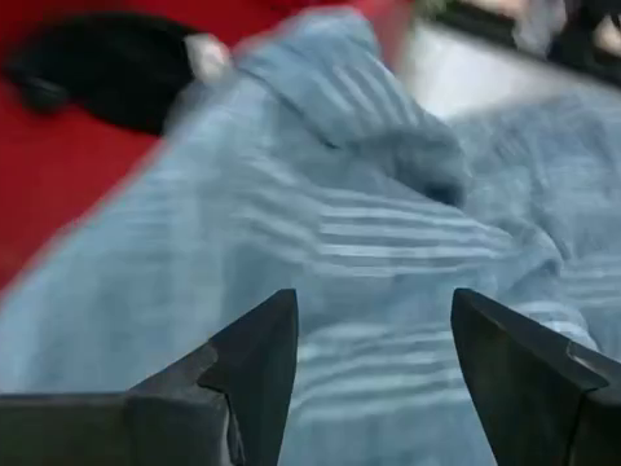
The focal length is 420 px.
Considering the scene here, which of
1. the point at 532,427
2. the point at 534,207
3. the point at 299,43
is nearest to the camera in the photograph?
the point at 532,427

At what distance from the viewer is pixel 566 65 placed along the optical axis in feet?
2.04

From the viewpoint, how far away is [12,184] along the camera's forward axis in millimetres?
448

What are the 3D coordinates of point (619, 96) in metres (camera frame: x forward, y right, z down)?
(0.604, 0.469, -0.208)

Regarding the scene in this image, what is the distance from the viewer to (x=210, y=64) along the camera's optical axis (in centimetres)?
53.1

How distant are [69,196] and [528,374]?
1.576 feet

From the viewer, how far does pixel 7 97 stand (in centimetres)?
50.1

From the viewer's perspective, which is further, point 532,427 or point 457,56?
point 457,56

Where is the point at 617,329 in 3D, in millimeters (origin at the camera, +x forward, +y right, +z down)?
(418, 324, 102)

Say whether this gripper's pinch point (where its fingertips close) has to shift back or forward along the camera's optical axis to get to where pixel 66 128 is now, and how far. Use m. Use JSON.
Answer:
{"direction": "forward", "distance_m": 0.382}

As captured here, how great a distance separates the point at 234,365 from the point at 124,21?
1.919 feet

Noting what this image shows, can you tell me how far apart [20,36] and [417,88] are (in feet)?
1.65

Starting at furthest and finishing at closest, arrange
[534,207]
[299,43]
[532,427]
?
[534,207] > [299,43] > [532,427]

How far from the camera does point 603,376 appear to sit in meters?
0.06

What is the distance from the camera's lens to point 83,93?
0.51 meters

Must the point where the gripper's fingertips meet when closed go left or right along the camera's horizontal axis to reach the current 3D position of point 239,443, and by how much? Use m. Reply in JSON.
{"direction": "left", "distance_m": 0.028}

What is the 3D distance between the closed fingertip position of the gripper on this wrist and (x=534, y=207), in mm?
470

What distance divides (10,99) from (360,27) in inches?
16.68

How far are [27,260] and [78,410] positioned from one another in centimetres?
44.8

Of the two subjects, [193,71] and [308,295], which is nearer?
[308,295]

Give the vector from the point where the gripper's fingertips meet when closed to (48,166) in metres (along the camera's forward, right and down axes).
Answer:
(0.355, -0.297, -0.091)

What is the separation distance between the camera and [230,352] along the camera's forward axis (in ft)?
0.23

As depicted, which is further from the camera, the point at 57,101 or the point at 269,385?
the point at 57,101

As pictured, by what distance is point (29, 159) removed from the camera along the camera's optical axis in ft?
1.52

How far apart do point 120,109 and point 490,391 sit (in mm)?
523

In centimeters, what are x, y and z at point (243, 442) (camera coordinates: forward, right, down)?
(6.5, -1.0, 3.3)

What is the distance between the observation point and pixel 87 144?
1.588ft
